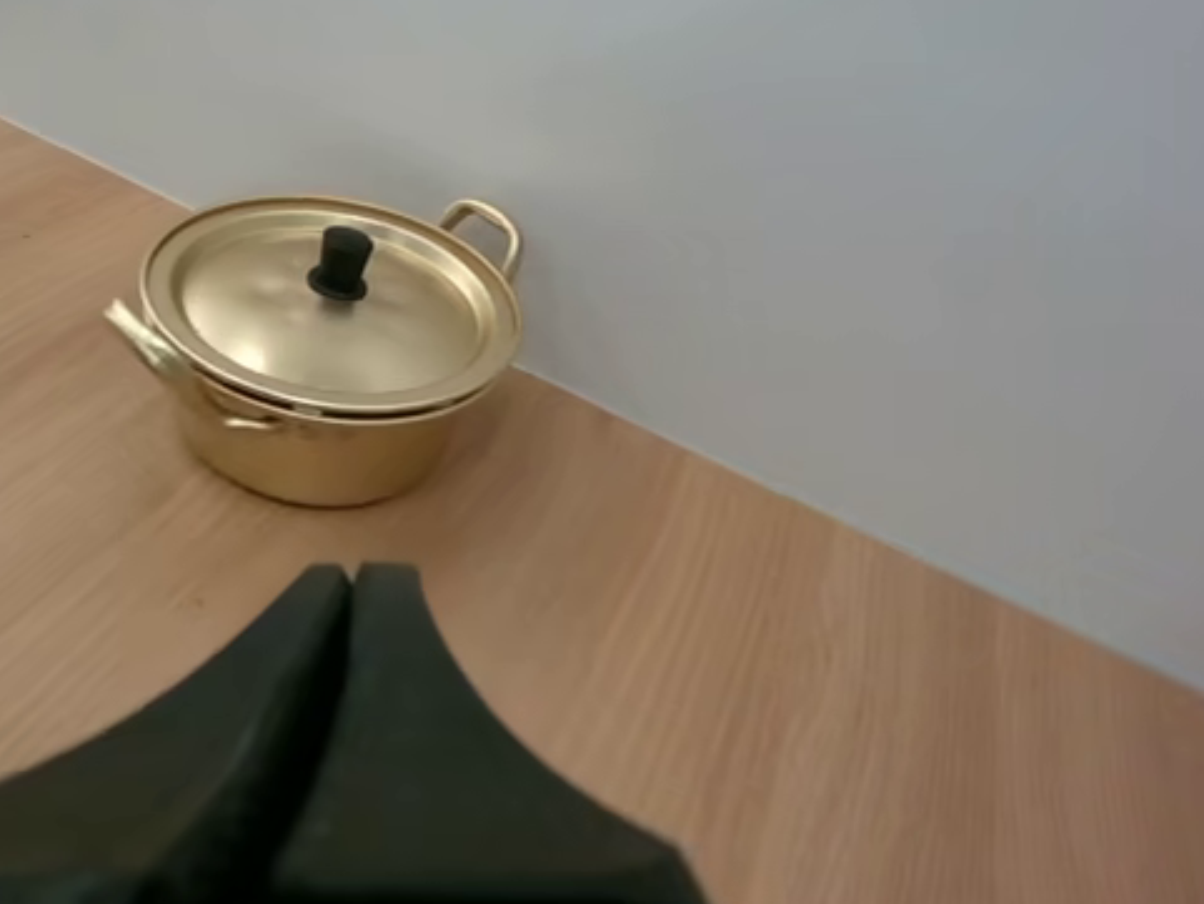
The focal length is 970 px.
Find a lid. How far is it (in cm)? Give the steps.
Location: (321, 304)
Endpoints: (146, 306), (516, 306)
Apparent size = 516 − 146 = 370 px
True size ≈ 16.3 cm
Depth = focal length × true size / apparent size = 970 × 16.3 / 370 = 42.7 cm
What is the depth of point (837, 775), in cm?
37.3
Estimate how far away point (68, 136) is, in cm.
63.6
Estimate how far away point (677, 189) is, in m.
0.463
